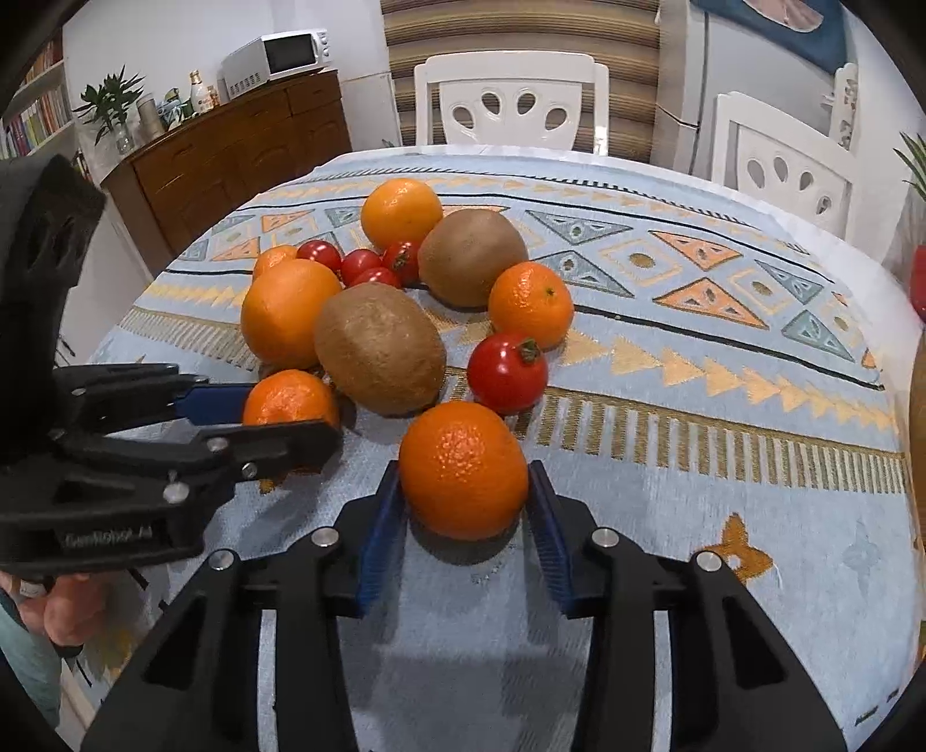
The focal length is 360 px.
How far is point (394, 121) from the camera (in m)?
1.50
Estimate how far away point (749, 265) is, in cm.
20.6
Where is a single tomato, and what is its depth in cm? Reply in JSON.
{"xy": [506, 372], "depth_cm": 13.6}
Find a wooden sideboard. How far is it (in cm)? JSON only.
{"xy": [231, 151], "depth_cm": 88.9}
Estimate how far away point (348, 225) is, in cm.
28.1
